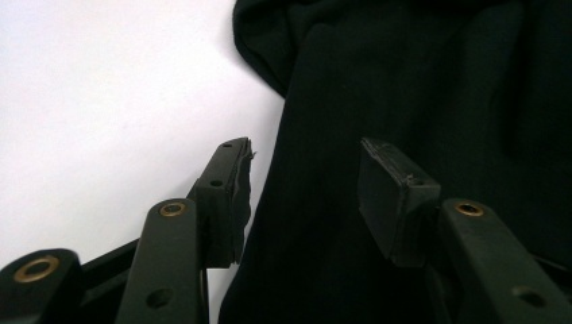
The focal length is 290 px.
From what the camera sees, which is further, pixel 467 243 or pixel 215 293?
pixel 215 293

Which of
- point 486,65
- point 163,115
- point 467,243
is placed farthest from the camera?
point 486,65

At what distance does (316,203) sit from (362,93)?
7.1 centimetres

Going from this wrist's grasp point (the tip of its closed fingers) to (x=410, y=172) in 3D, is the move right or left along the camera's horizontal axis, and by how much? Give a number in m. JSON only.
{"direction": "right", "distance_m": 0.026}

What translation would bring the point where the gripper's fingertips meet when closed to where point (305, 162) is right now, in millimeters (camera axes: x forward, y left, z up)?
(14, 2, 2)

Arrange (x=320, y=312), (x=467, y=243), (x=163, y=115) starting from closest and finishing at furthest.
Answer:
(x=467, y=243) < (x=320, y=312) < (x=163, y=115)

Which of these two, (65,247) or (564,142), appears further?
(564,142)

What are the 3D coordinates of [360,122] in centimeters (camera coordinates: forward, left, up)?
(14.6, -3.7, 2.0)

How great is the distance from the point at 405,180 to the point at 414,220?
0.037 ft

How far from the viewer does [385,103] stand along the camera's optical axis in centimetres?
15.8

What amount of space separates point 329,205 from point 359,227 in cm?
1.4

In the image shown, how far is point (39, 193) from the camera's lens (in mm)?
117

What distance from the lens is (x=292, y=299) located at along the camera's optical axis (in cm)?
10.1

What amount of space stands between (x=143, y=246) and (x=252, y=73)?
12.2cm

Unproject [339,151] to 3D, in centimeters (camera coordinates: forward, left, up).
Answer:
(13.3, -2.4, 0.5)

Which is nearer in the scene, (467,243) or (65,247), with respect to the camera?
(467,243)

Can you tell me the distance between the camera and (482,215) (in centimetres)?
6.8

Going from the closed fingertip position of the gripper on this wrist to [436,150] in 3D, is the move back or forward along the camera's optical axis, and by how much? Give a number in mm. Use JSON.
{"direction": "forward", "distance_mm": 25}

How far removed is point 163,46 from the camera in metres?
0.161

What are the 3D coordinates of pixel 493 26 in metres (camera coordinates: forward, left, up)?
(0.179, -0.128, 0.084)

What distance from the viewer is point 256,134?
0.145 m

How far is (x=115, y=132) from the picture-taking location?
0.437 ft

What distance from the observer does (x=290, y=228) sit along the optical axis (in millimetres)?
112

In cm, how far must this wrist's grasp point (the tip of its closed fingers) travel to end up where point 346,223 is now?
2.7

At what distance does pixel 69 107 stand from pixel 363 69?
0.150 meters

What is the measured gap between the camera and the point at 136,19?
0.167 meters

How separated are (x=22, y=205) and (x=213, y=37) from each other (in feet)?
0.401
